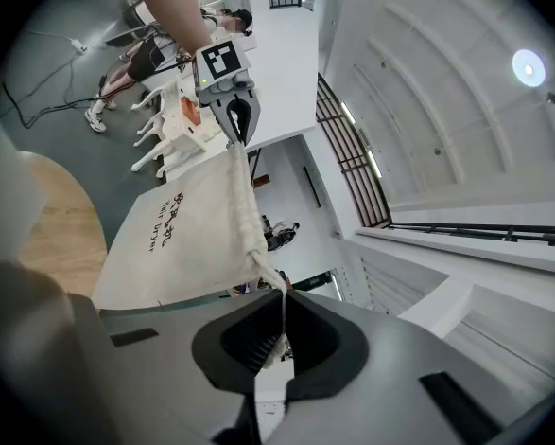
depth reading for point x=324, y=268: 4.17 m
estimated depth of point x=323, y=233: 4.10 m
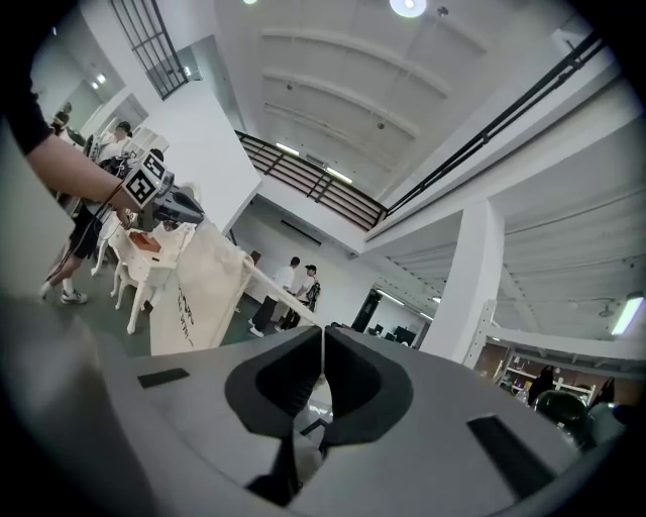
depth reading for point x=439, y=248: 1.89 m
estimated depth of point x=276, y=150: 3.30 m
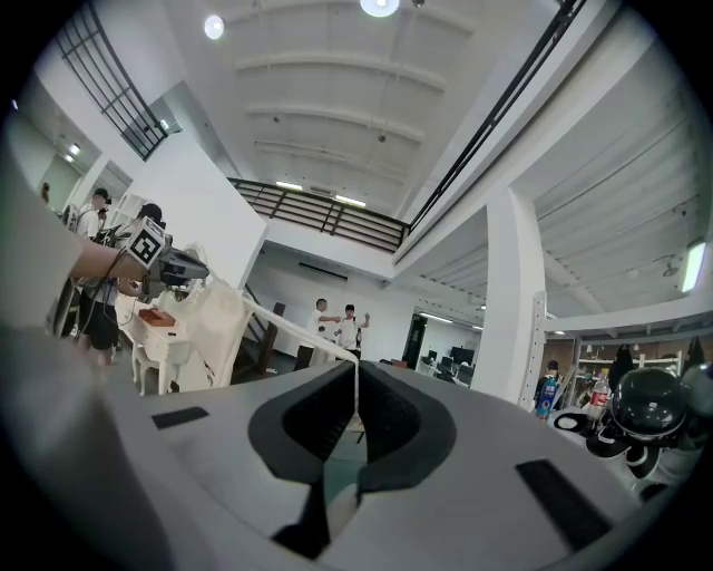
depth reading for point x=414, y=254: 2.22 m
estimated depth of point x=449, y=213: 1.48 m
